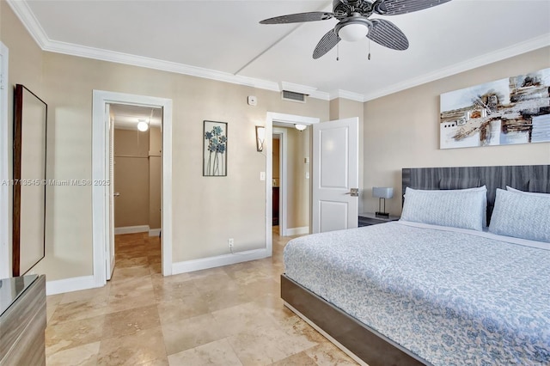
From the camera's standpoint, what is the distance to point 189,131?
325 centimetres

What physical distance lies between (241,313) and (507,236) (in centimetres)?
240

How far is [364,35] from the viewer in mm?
1725

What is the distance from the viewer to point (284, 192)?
5.24 meters

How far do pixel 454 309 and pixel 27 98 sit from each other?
3283mm

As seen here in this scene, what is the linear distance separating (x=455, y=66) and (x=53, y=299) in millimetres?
5006

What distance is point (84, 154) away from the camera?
2756mm

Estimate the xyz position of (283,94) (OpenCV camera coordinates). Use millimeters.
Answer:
(121, -1307, 3879)

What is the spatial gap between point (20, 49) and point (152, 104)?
1140 millimetres

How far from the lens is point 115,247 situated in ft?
14.4

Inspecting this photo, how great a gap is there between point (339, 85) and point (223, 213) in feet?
8.24

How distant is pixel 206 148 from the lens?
132 inches

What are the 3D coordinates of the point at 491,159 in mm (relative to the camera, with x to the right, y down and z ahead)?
(2387, -261, 2887)

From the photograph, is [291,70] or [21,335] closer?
[21,335]

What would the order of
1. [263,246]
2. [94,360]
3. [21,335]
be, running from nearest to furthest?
[21,335], [94,360], [263,246]

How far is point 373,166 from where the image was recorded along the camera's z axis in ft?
13.9

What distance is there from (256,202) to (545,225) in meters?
2.93

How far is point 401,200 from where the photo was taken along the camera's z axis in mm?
3785

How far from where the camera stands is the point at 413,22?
2.26m

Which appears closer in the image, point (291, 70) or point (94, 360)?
point (94, 360)

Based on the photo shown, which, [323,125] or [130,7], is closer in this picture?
[130,7]

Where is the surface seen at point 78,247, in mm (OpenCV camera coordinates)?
(-2060, 681, 2742)

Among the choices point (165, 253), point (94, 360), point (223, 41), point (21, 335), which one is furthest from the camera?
point (165, 253)
